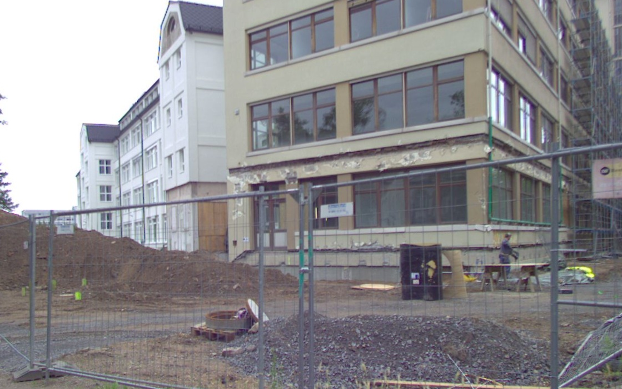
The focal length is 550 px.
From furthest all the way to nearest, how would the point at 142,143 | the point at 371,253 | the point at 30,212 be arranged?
the point at 142,143 > the point at 371,253 > the point at 30,212

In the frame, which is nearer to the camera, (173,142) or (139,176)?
(173,142)

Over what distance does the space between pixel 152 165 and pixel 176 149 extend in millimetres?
22383

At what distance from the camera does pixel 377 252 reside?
2576cm

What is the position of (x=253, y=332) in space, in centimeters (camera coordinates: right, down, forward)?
(-85, 200, 813)

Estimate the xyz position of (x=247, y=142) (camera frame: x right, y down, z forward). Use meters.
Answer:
(-3.46, -2.68, 29.75)

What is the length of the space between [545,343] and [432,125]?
17.6 m

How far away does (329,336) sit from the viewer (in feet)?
24.0

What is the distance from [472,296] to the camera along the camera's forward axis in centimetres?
1641

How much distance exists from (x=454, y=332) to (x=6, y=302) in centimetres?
1342

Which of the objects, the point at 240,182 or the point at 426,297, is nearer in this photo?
the point at 426,297

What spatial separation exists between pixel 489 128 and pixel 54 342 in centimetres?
1959

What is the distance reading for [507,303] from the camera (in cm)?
1434

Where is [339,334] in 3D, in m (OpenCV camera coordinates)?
(0.37, 1.79, 7.29)

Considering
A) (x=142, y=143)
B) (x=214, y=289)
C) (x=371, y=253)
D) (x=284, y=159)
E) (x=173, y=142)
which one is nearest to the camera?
(x=214, y=289)

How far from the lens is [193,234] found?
134 feet

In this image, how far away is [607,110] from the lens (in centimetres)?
5313

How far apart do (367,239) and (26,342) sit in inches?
730

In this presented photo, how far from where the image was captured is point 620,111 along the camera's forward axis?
2754 inches

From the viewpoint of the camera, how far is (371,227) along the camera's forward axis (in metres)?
26.2

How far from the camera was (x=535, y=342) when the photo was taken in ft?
25.5

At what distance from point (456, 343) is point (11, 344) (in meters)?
7.14

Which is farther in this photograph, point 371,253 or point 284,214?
point 284,214
